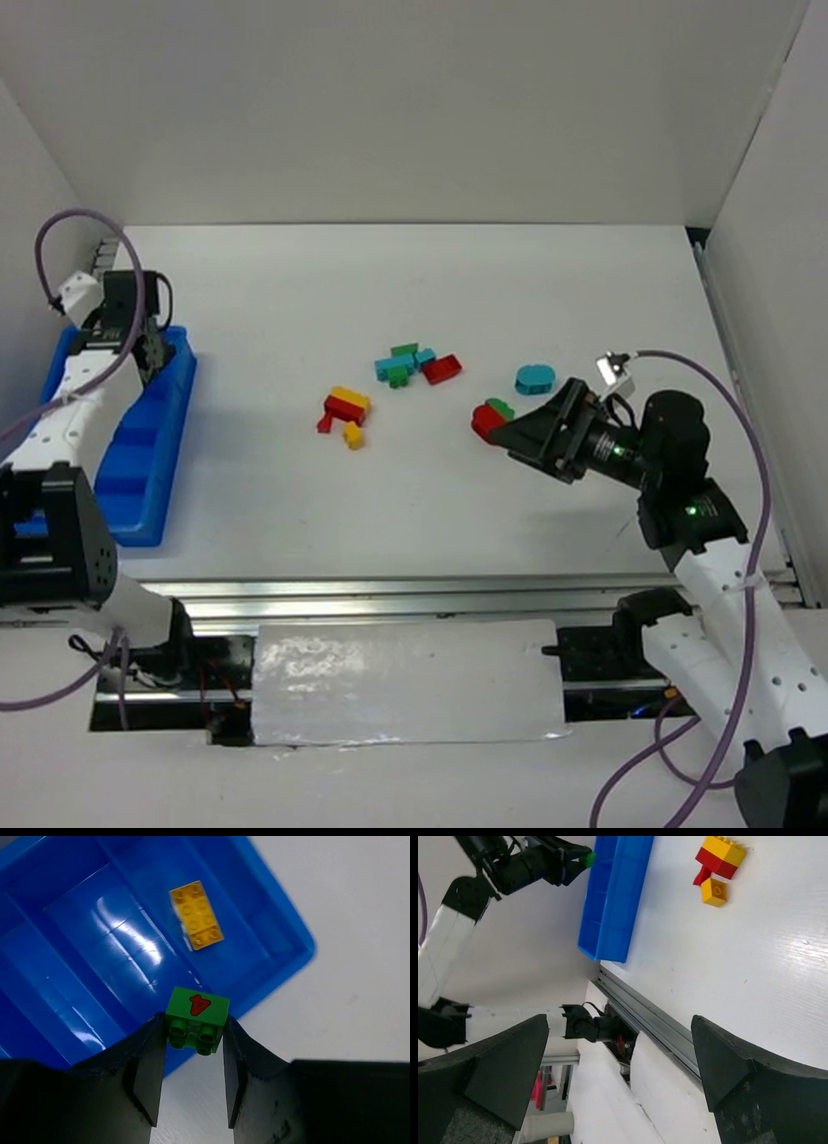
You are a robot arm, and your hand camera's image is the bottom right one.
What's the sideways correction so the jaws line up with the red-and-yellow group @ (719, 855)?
132 millimeters to the right
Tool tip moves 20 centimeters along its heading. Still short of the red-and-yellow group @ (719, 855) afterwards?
Yes
